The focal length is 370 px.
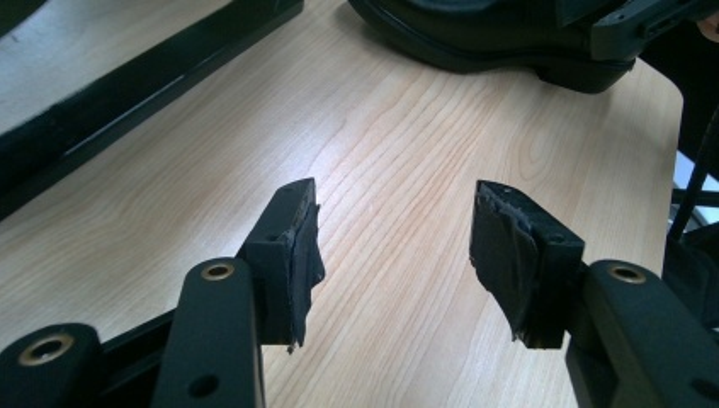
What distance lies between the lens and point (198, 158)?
0.209 metres

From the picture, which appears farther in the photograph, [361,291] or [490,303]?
[490,303]

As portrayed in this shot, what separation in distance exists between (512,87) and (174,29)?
0.891 ft

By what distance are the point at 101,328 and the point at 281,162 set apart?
0.399 ft

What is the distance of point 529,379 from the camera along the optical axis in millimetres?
209

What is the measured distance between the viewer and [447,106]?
0.949 ft

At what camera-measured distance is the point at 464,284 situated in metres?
0.224

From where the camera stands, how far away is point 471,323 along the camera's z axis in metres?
0.214

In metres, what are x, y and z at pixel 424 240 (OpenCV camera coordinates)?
(0.040, 0.023, 0.229)

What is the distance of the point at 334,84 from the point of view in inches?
10.41

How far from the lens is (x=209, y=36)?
0.237 metres

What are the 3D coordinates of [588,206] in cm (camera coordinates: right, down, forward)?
(17.9, 0.2, 28.7)

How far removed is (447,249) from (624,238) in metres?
0.158

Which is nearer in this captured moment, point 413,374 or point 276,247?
point 276,247

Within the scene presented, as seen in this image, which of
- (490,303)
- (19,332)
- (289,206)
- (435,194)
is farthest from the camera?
(435,194)

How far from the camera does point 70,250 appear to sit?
0.170 metres

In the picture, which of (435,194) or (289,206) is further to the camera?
(435,194)

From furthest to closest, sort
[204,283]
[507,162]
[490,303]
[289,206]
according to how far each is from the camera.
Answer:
1. [507,162]
2. [490,303]
3. [289,206]
4. [204,283]

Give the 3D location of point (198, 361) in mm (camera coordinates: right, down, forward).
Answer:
(-23, 23, 52)

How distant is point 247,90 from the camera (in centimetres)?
24.0

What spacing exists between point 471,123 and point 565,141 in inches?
3.60

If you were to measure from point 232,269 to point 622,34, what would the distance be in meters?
0.221

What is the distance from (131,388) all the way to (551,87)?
0.382m
